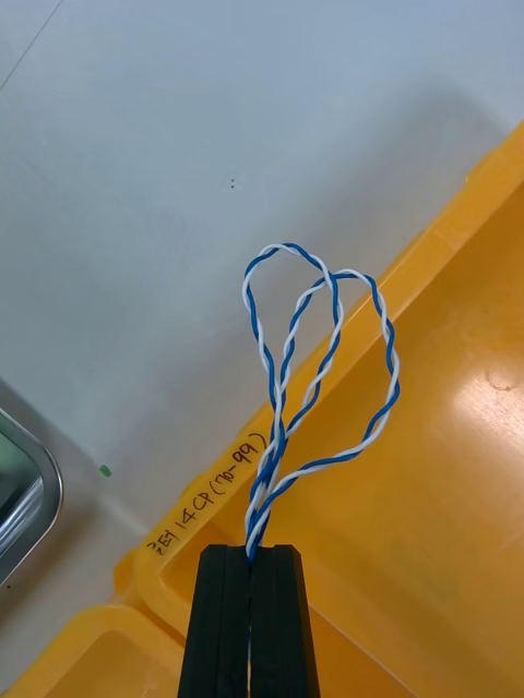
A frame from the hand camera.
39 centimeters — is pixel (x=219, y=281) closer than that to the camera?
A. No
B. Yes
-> B
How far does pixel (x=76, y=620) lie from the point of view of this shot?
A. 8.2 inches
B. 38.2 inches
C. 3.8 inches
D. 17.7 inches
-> A
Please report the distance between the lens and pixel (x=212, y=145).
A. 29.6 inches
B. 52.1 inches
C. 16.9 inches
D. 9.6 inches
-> D
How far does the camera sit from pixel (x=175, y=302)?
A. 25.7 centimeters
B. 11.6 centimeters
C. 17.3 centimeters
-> A
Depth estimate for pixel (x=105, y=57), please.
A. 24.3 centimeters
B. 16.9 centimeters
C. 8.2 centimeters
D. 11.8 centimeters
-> A
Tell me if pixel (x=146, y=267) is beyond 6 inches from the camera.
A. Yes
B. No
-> A
